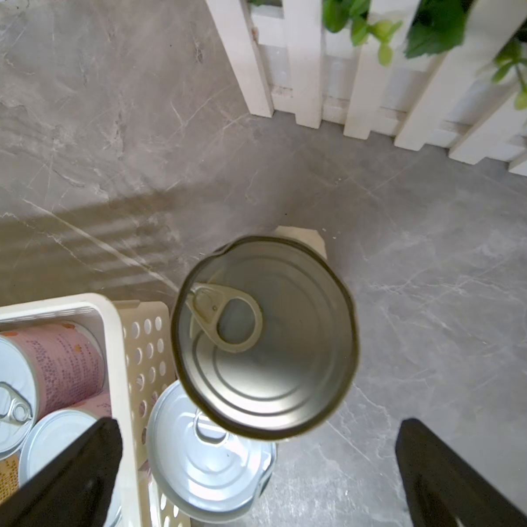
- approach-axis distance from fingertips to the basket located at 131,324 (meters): 0.074
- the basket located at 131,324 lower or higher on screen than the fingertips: higher
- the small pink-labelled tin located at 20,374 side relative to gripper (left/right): left
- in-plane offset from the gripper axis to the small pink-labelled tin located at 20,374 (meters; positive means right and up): [-0.149, -0.054]
